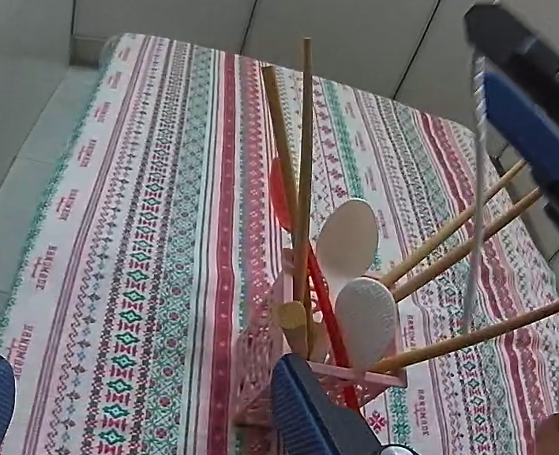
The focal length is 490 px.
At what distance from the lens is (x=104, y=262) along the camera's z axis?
1.159 feet

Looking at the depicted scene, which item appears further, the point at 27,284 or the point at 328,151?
the point at 328,151

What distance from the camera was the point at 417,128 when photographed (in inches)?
27.99

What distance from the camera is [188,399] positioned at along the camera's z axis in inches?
12.19

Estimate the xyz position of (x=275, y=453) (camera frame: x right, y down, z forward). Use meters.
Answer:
(0.004, 0.153, 0.307)

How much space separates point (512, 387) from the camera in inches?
17.05

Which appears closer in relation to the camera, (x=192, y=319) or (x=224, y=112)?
(x=192, y=319)

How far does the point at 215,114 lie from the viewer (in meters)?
0.547

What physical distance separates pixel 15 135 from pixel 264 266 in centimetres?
63.6

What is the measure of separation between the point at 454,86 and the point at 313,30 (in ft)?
1.345

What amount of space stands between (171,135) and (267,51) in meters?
0.692

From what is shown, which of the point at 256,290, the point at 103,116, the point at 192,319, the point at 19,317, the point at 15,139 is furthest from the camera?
the point at 15,139

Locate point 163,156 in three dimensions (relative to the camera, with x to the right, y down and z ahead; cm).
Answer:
(-11.4, -7.2, 47.0)

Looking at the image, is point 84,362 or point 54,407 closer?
point 54,407

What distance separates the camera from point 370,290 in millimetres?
247

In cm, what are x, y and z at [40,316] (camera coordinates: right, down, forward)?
(-16.3, 6.2, 30.2)

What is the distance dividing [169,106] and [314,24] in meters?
0.656

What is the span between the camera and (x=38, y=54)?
812mm

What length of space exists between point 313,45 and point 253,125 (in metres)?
0.630

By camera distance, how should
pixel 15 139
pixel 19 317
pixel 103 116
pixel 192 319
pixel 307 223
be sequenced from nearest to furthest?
pixel 307 223, pixel 19 317, pixel 192 319, pixel 103 116, pixel 15 139

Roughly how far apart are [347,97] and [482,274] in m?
0.319

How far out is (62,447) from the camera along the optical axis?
0.828ft

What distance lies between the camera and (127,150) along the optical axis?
0.457 metres
